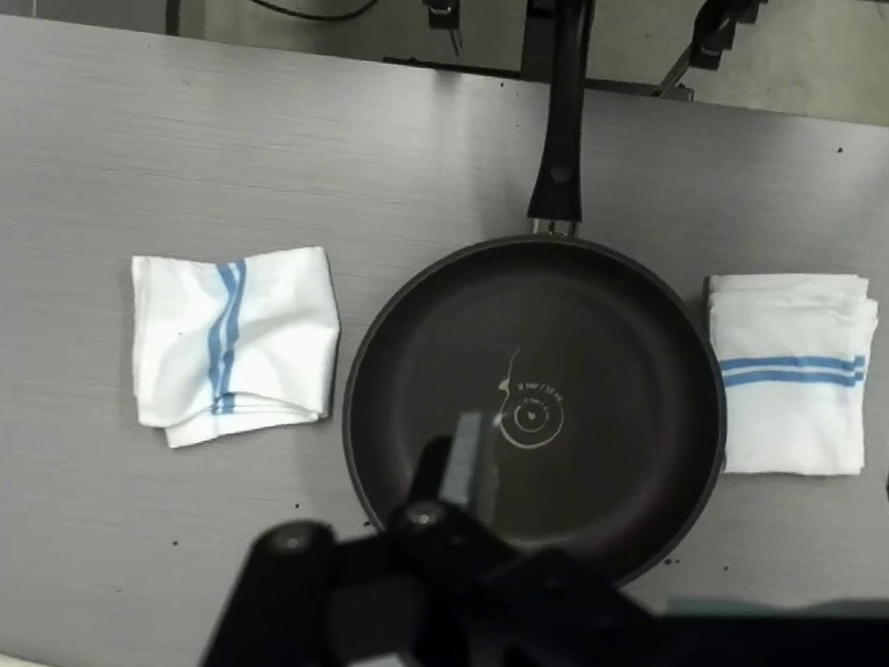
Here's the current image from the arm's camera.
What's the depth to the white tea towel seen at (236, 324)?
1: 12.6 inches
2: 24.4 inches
2: 24.4 inches

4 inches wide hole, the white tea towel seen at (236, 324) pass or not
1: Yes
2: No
2: No

